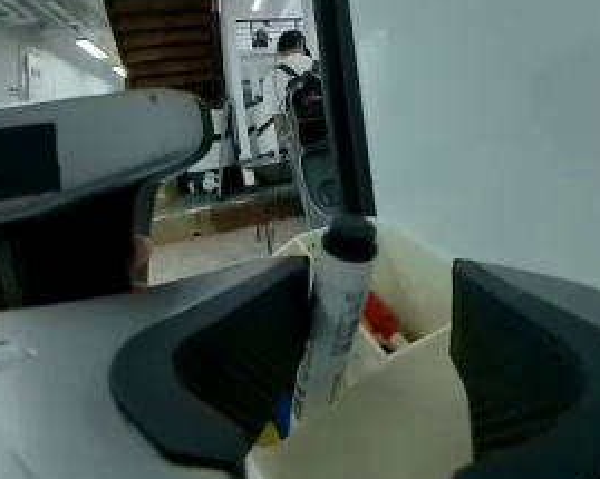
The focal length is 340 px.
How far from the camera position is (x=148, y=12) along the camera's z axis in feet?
10.308

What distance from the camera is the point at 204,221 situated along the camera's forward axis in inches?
129.77

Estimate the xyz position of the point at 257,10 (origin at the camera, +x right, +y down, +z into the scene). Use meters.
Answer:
(-0.554, -2.307, 2.987)

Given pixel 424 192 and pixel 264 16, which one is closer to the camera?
pixel 424 192

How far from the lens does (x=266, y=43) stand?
3116mm

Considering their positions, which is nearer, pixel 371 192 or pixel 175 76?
pixel 371 192

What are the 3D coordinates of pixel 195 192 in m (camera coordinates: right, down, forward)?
(-1.091, -0.444, 3.569)

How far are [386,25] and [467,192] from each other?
0.090 metres

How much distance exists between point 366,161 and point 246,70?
358.4 cm

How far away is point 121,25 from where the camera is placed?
126.46 inches

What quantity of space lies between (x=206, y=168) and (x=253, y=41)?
1.478 m

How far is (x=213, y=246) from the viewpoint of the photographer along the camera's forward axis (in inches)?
130.73

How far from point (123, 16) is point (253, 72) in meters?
1.657

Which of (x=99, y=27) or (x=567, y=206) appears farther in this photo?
(x=99, y=27)

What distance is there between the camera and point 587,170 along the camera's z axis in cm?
6.7

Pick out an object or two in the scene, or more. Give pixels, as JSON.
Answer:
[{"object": "black cap", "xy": [351, 239]}]

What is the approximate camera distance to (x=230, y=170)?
361.4cm

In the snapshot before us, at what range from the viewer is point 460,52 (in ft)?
0.308
